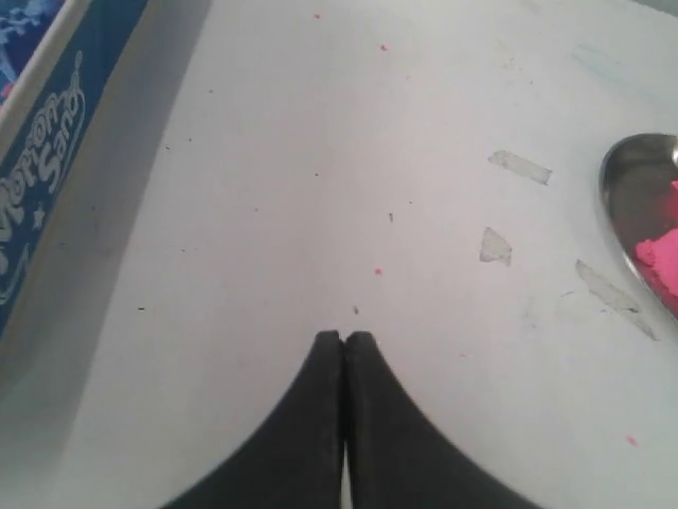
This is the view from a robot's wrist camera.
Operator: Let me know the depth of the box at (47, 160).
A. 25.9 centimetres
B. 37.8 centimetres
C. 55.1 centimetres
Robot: A
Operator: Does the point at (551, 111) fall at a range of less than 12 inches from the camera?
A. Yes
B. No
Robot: B
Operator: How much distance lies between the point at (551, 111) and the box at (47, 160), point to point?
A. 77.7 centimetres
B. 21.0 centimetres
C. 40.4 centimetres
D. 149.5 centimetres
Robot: C
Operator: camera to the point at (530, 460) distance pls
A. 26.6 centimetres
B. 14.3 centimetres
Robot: A
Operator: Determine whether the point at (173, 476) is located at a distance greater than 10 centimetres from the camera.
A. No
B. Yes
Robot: B
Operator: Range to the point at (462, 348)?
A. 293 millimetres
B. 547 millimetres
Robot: A
